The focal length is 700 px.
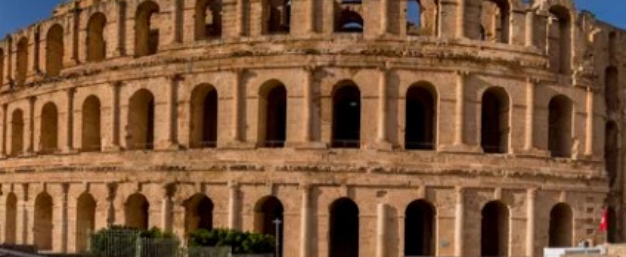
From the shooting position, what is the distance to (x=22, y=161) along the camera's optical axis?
128 feet

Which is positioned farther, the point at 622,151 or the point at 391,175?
the point at 622,151

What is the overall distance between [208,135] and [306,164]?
24.4 ft

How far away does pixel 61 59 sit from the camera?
39.9 metres

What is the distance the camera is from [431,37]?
29966 millimetres

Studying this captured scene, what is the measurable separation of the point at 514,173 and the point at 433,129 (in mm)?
4924

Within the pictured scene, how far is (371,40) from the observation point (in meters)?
29.9

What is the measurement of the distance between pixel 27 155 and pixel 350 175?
62.3ft

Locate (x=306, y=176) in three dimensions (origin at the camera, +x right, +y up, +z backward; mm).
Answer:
(-222, -2015, -29517)

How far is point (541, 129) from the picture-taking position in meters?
30.9

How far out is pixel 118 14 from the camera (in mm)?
34648

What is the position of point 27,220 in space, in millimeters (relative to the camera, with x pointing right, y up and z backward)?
(-14669, -4817, -37829)

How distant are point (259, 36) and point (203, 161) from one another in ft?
19.7

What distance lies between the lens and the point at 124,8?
113 ft

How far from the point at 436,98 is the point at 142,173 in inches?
541

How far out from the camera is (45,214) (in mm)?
38042

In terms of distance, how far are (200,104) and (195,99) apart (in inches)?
16.7

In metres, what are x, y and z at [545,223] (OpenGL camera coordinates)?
(10.35, -4.21, -30.16)

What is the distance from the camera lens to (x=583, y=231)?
31247 millimetres
